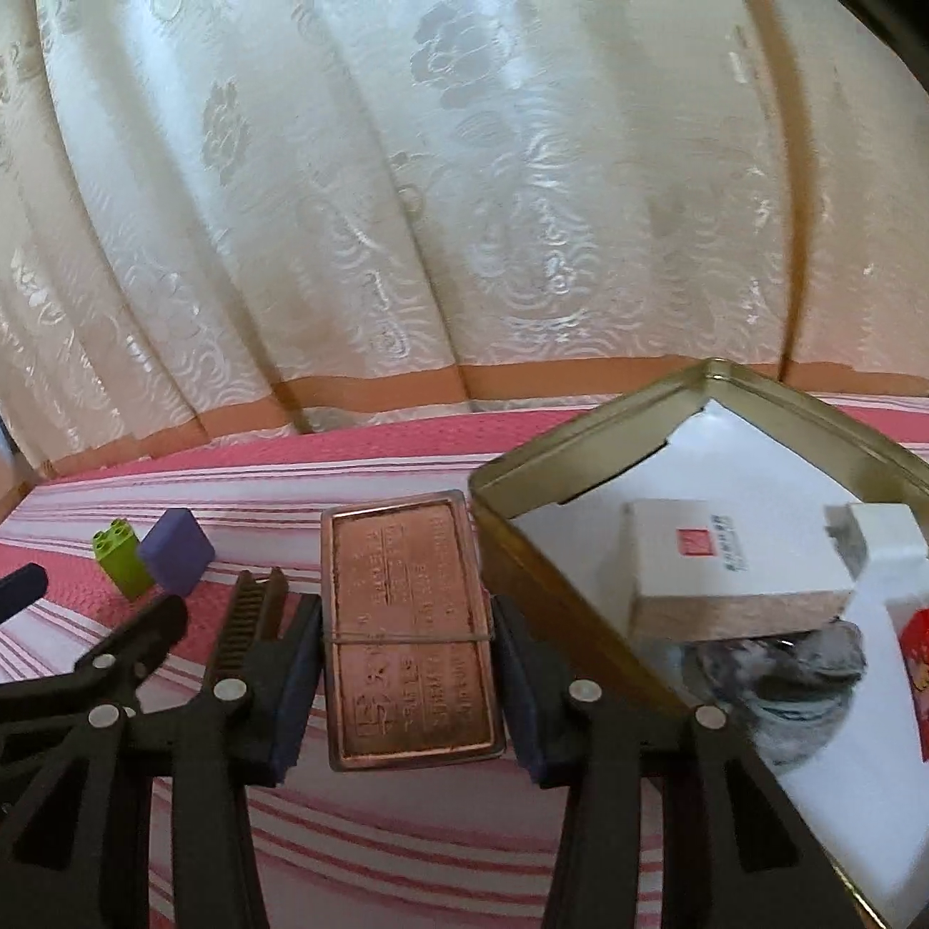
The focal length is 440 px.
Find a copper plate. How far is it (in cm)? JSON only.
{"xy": [412, 698], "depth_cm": 9.5}
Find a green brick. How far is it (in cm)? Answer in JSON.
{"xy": [114, 547], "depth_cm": 22.8}
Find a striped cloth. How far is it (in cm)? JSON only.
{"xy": [440, 846], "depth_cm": 10.8}
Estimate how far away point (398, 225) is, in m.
0.248
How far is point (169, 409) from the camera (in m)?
0.373
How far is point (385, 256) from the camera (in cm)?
25.7
